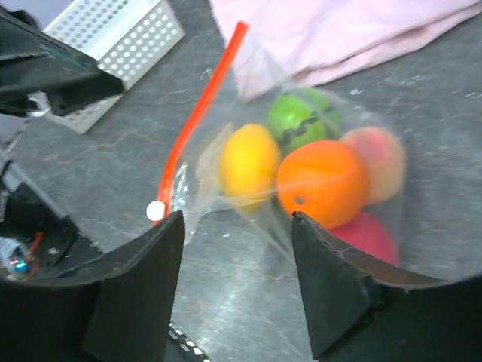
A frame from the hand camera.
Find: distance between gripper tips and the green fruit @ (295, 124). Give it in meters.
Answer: 0.165 meters
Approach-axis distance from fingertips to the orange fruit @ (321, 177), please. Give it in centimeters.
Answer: 6.3 centimeters
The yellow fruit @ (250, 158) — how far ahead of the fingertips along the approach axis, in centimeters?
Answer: 10.4 centimeters
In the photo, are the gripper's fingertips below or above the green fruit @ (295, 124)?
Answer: below
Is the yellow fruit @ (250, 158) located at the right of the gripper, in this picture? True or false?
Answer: true
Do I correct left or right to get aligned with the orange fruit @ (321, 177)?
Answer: right
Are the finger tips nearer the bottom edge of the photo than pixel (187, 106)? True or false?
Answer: true
